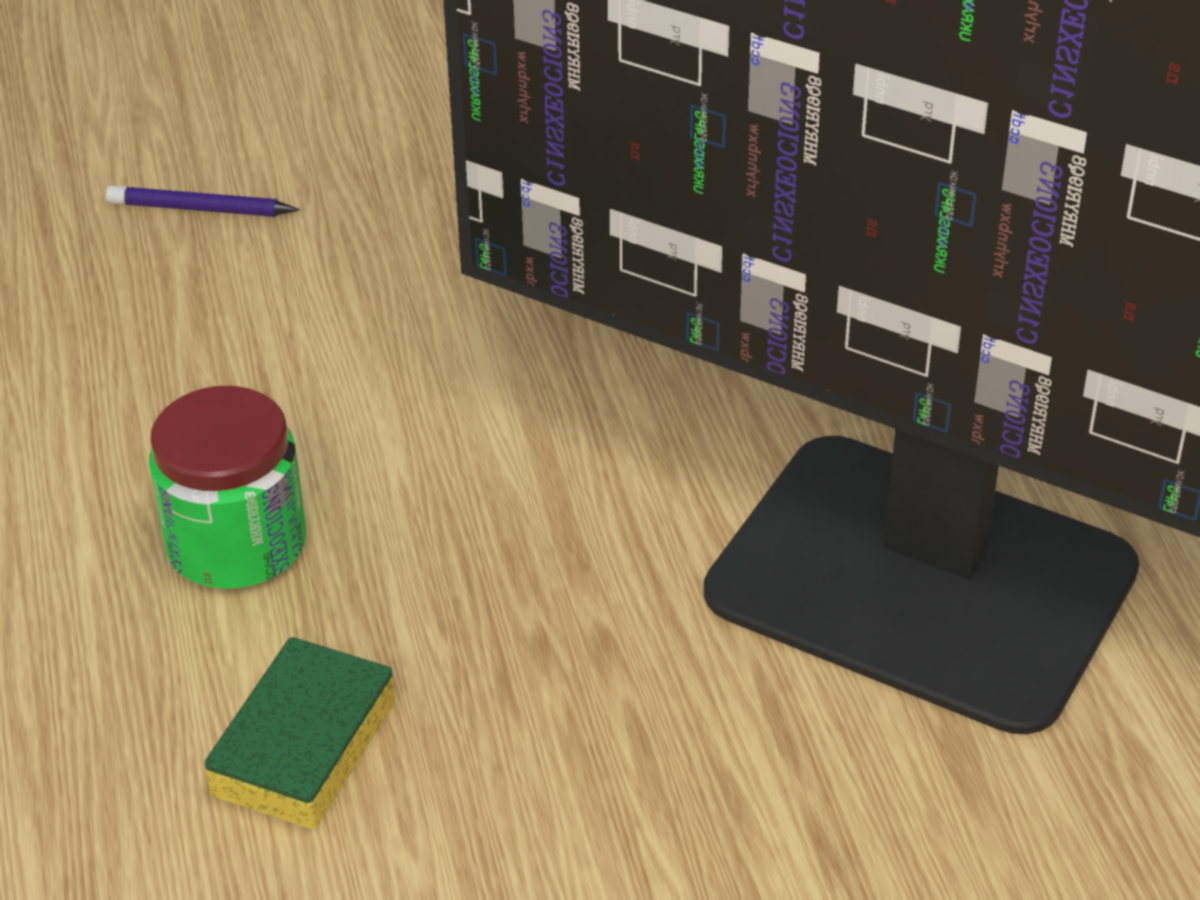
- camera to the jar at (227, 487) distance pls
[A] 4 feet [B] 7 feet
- [A]
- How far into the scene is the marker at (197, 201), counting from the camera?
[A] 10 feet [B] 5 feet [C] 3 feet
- [B]
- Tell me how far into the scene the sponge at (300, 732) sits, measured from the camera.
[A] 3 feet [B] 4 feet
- [B]
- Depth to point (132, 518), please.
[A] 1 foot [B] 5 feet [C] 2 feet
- [B]
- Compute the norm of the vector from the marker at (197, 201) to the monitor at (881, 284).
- 2 feet
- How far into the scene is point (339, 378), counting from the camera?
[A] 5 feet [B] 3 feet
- [A]
